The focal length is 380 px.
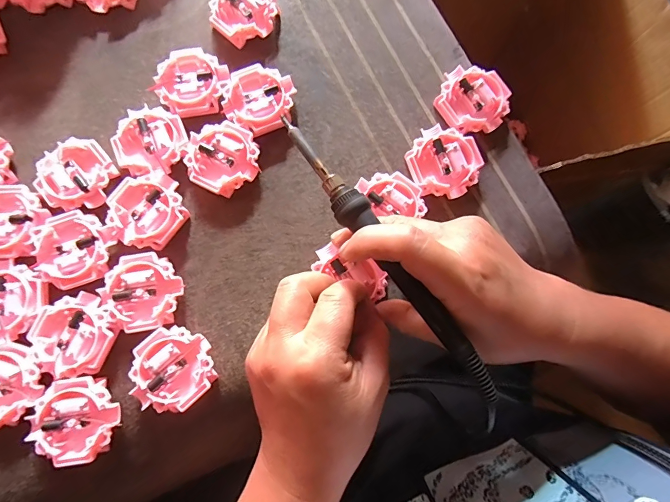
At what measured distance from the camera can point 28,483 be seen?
0.252m

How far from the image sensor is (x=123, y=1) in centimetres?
31.0

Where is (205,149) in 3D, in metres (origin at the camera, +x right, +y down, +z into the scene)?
(-0.095, -0.075, 0.280)

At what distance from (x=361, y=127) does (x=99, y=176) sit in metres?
0.198

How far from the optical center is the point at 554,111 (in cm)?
77.8

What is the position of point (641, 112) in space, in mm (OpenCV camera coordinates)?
(490, -222, 615)

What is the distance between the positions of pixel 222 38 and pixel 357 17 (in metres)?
0.113

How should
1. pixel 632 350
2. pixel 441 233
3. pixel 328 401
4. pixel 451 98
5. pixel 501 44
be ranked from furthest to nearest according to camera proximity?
pixel 501 44, pixel 451 98, pixel 632 350, pixel 441 233, pixel 328 401

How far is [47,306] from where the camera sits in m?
0.260

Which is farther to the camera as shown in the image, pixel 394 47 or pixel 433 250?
pixel 394 47

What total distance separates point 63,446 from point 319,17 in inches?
14.47

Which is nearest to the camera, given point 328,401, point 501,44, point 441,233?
point 328,401

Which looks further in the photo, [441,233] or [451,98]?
[451,98]

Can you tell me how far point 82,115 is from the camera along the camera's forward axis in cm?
29.9

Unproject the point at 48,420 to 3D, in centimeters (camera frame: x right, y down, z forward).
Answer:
(-18.3, 10.8, 24.3)

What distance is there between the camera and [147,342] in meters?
0.254

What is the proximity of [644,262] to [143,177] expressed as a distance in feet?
3.922

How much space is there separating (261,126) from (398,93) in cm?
11.3

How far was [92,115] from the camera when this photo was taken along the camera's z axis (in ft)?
0.982

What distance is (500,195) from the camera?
291 mm

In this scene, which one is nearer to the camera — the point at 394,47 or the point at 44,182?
the point at 44,182

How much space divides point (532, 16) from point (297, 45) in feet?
2.094

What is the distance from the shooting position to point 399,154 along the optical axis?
295mm
